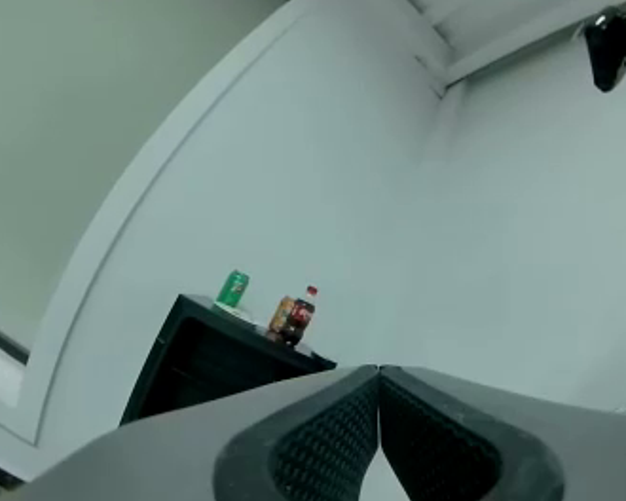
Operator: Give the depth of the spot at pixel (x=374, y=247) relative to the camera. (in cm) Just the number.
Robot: 126.4
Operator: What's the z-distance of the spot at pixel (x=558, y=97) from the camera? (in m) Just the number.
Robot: 0.835
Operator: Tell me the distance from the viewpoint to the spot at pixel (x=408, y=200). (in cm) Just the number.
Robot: 133.4
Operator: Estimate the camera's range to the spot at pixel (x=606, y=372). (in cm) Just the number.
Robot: 40.3
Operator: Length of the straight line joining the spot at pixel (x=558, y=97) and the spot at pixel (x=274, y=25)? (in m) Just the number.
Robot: 1.294
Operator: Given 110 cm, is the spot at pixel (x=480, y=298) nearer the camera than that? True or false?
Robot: True
